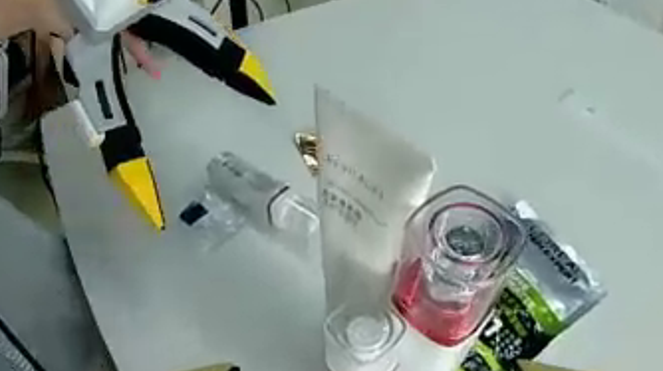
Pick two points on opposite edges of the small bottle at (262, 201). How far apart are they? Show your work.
Real size ≈ 4.5 cm
Opposite edges: (250, 223), (277, 178)
Size in pixels = sqrt((277 - 250)^2 + (223 - 178)^2) = 52 px
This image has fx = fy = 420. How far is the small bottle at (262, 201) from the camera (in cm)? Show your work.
Depth = focal length * real size / size in pixels = 420 * 4.5 / 52 = 36.3 cm
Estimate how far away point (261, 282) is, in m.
0.304
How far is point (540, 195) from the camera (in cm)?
38.9
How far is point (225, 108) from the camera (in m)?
0.463
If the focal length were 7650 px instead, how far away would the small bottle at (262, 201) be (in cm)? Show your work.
Depth = focal length * real size / size in pixels = 7650 * 4.5 / 52 = 662.0 cm
